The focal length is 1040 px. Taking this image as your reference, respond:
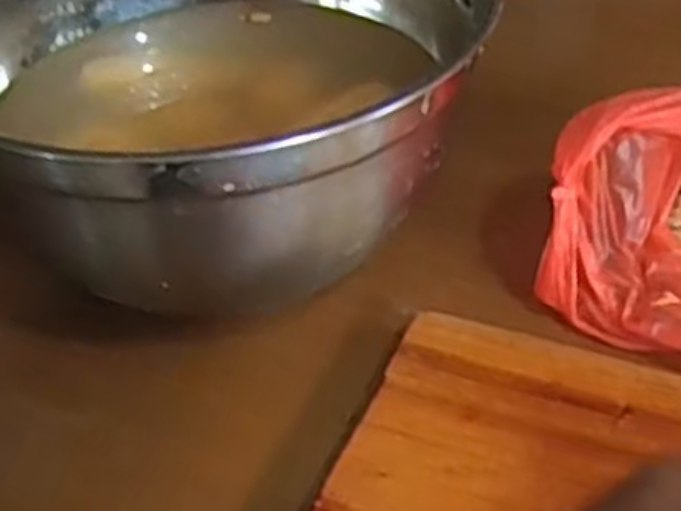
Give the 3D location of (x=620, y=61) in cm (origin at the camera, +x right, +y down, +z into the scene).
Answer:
(23.4, -16.1, 88.1)

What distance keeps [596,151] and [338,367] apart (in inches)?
7.04

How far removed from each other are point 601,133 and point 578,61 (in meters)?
0.338

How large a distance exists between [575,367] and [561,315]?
0.055 m

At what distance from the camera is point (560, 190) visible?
54.8 cm

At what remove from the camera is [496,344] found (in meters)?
0.537

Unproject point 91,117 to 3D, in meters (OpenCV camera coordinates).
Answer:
(-0.167, -0.092, 0.701)

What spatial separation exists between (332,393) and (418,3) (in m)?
0.222

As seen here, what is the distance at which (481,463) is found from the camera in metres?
0.476

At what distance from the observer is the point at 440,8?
0.585m

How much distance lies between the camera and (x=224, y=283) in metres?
0.503

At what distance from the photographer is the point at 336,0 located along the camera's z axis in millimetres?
597

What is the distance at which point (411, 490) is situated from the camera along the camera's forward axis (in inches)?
18.32

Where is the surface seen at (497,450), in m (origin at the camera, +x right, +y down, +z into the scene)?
(0.073, 0.091, 0.481)

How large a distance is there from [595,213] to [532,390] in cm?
11.2

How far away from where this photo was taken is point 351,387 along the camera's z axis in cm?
53.7

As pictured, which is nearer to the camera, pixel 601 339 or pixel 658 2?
pixel 601 339

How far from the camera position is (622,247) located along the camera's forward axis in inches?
22.45

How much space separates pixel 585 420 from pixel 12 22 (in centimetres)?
40.8
